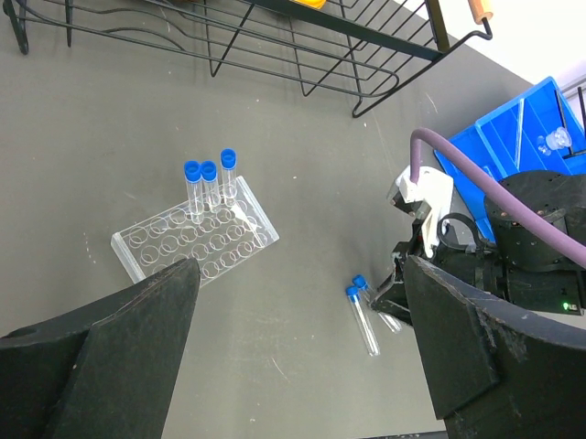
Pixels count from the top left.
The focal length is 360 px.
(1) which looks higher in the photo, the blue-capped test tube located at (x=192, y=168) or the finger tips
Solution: The blue-capped test tube located at (x=192, y=168)
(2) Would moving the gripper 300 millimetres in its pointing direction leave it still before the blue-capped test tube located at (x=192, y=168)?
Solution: No
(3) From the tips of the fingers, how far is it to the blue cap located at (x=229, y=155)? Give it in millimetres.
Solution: 180 millimetres
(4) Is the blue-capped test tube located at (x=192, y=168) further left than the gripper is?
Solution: Yes
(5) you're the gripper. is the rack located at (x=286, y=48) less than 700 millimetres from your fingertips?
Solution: Yes
